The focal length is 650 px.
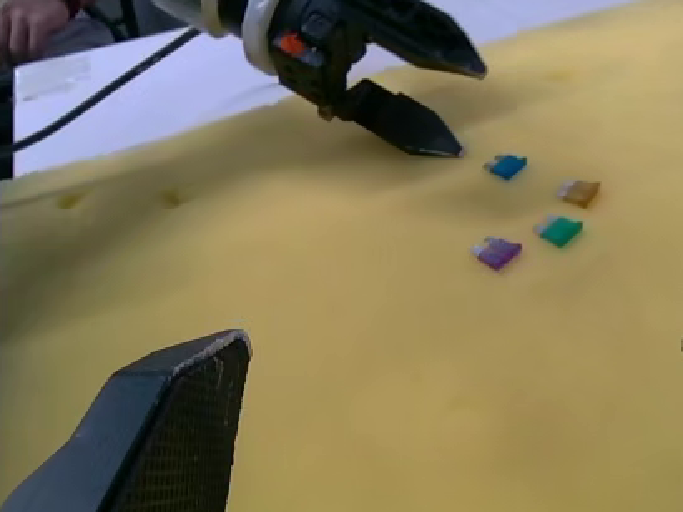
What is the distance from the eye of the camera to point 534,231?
30.8cm

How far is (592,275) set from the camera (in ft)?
0.918

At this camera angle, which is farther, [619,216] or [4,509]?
[619,216]

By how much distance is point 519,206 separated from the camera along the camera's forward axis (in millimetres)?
324

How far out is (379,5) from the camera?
0.312 m

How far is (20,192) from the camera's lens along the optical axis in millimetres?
401

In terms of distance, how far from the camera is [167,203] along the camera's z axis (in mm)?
367

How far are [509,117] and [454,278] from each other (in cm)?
14.3

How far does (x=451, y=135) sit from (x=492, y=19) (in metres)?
0.219

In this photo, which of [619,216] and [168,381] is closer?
[168,381]

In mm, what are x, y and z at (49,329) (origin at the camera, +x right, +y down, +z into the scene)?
(-132, 34, 309)

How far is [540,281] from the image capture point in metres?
0.282

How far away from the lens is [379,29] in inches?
12.30

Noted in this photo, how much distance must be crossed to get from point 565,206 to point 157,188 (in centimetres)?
22.4

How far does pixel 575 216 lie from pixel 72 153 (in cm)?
31.4

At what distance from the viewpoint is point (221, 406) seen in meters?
0.091

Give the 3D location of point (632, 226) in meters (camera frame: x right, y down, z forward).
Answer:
(0.140, -0.014, 0.300)

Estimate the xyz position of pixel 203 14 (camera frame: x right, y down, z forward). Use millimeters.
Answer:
(-74, -131, 370)

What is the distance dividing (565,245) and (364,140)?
0.466ft

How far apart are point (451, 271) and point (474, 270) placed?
0.011 meters
